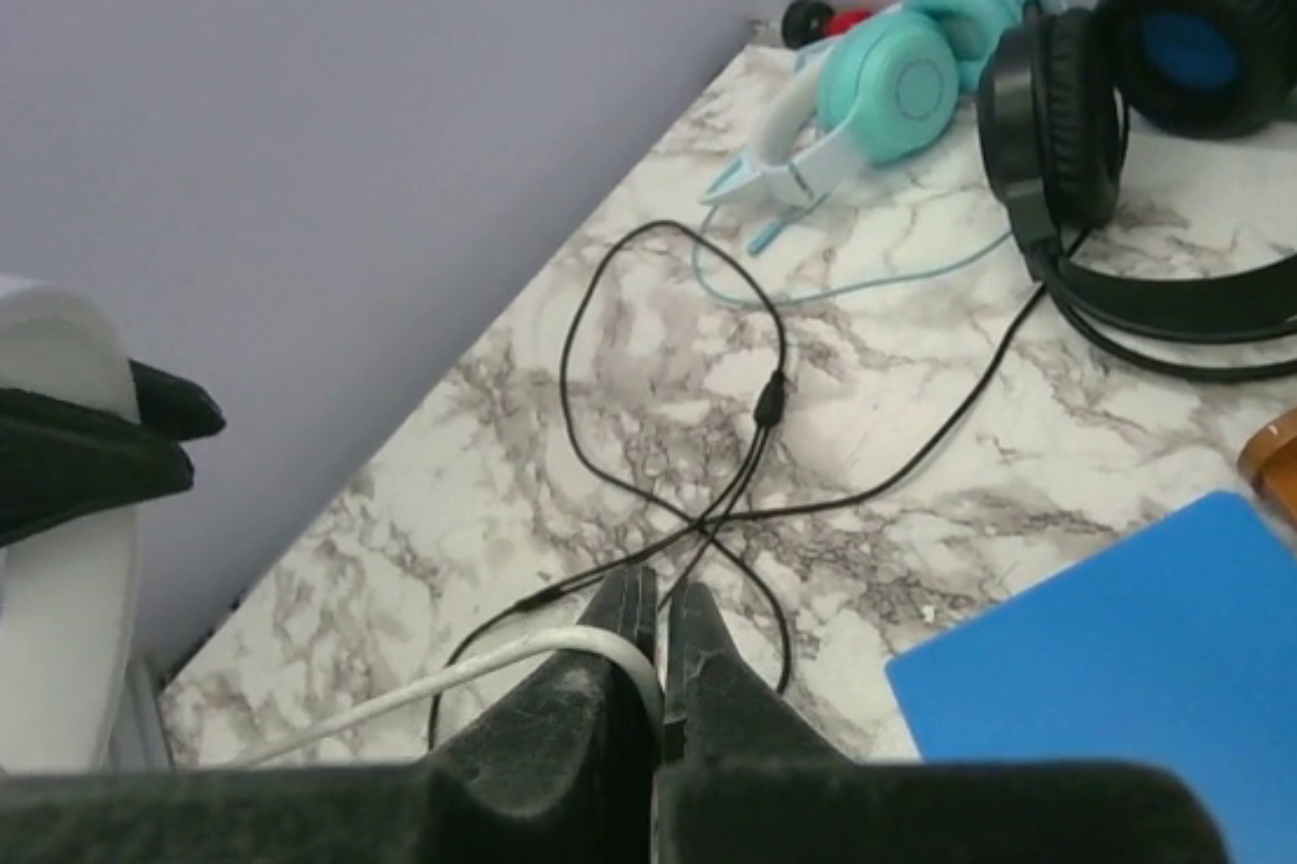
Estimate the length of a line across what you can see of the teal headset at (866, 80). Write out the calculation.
Actual size ≈ 9.1 cm
Endpoints: (825, 43), (934, 142)
Size in the image = √((934 − 825)² + (142 − 43)²) = 147 px
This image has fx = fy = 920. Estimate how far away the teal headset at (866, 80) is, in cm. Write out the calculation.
Depth = focal length × actual size / size in the image = 920 × 9.1 / 147 = 57.0 cm
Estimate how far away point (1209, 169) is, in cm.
46.1
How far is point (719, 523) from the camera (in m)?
0.50
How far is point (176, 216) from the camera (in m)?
0.62
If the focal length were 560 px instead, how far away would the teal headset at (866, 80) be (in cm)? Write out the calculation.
Depth = focal length × actual size / size in the image = 560 × 9.1 / 147 = 34.7 cm
